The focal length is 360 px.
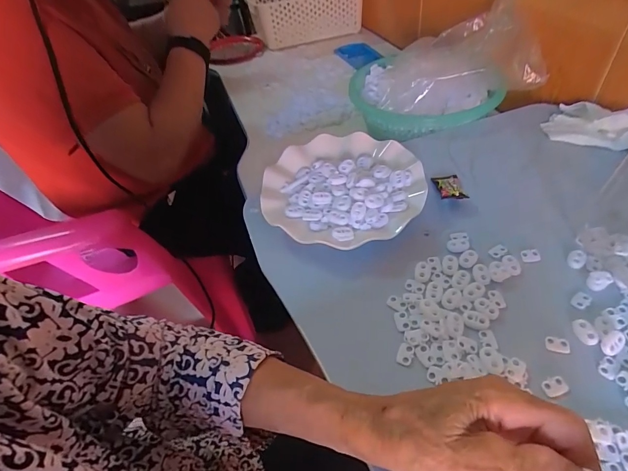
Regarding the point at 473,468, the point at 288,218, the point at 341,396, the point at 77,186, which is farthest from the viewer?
the point at 77,186

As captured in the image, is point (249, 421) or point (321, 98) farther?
point (321, 98)

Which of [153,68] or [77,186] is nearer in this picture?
[77,186]

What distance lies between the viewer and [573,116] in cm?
47.6

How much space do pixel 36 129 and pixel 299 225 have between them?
1.470 feet

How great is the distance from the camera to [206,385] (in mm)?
282

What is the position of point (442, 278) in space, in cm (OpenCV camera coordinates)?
(12.4, 4.2, 33.8)

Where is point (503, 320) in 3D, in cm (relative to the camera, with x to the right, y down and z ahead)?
(16.6, 7.4, 30.2)

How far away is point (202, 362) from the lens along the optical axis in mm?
292

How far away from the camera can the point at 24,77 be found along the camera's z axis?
51.1cm

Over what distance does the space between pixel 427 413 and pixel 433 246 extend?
20.2 centimetres

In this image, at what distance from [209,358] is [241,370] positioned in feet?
0.108

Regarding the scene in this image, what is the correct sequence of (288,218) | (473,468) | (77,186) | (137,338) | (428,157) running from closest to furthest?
(473,468), (137,338), (288,218), (428,157), (77,186)

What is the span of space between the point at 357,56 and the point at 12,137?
0.798 meters

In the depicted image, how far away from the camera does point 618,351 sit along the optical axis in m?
0.269

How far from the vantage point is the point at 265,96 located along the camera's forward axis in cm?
81.7

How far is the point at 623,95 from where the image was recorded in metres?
0.474

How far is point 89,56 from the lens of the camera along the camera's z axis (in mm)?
546

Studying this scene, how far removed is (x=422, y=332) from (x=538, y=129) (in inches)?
13.99

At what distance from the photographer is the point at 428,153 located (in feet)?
1.710

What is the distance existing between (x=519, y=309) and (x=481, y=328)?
0.043 metres

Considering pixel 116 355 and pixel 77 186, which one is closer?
pixel 116 355

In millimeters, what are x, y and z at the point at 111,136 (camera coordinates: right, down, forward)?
(-297, -147, 563)
